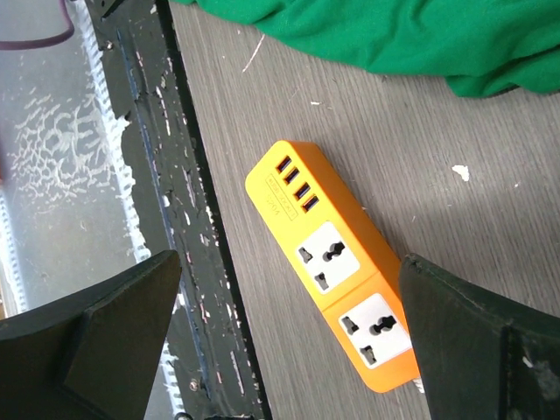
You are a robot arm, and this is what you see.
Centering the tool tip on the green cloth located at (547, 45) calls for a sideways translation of 106 mm to the right.
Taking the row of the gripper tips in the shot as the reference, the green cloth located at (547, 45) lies above it.
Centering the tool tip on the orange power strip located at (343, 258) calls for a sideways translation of 32 mm to the right.
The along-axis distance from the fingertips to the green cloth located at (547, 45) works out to 67 mm.
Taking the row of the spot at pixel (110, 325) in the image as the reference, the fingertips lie above it.
